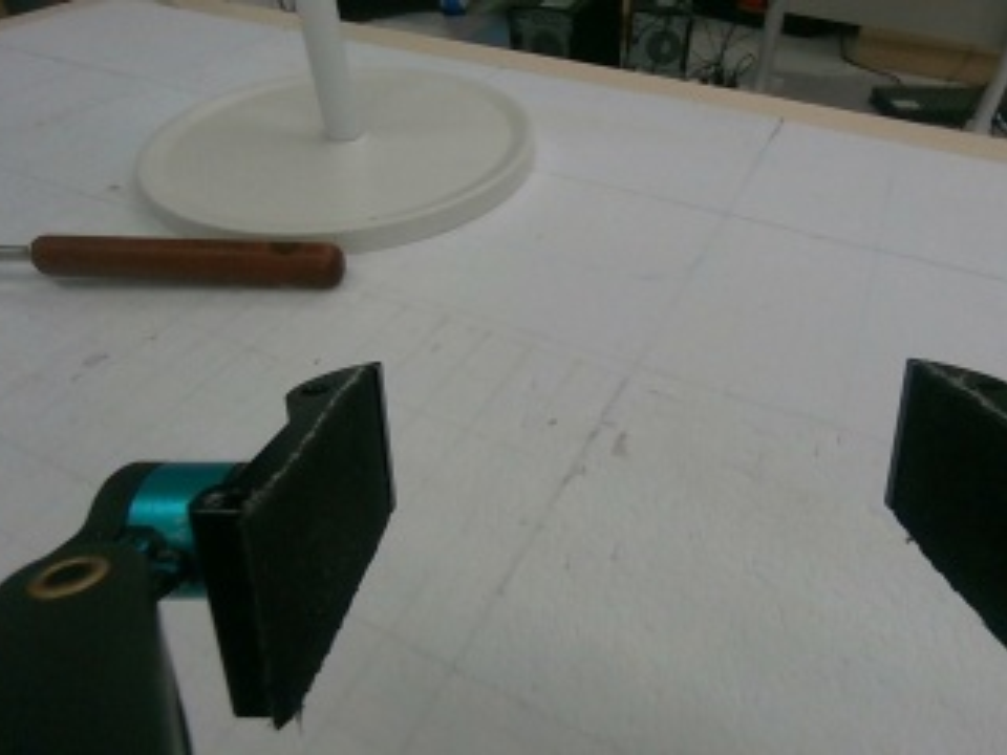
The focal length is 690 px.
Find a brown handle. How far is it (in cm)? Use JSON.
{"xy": [196, 259], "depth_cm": 28.1}
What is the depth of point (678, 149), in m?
0.391
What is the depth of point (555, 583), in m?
0.191
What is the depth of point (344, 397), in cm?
8.6
